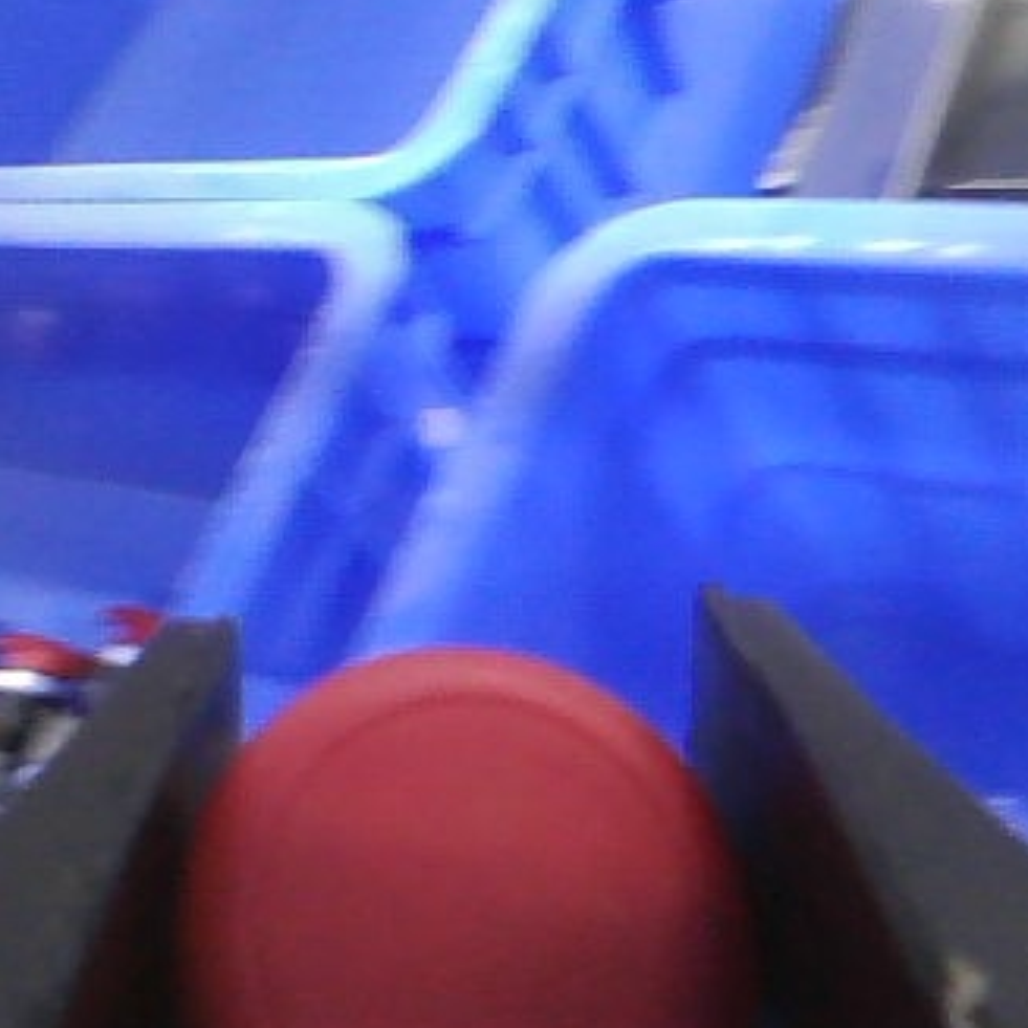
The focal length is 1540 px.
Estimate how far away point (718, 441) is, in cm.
36.1
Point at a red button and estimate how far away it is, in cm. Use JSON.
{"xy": [476, 878], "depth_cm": 9.6}
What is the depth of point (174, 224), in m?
0.421
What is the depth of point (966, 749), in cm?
39.1
